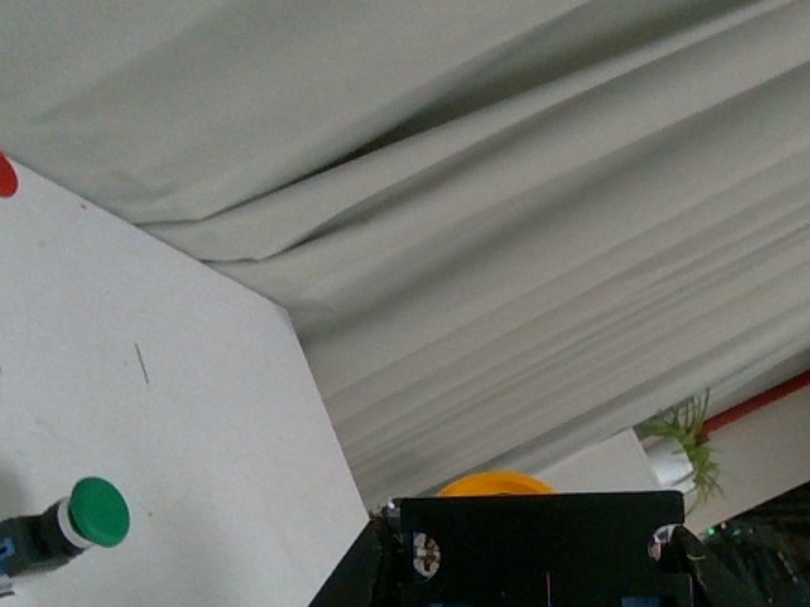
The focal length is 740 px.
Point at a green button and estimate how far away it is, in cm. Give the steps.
Location: (98, 511)
Edges: (98, 478), (98, 545)
Size in pixels = 545 − 478 = 67 px
True size ≈ 3.4 cm
Depth = focal length × true size / size in pixels = 740 × 3.4 / 67 = 37.6 cm
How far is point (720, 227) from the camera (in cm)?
117.6
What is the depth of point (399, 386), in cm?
119.2
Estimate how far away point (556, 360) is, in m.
1.406
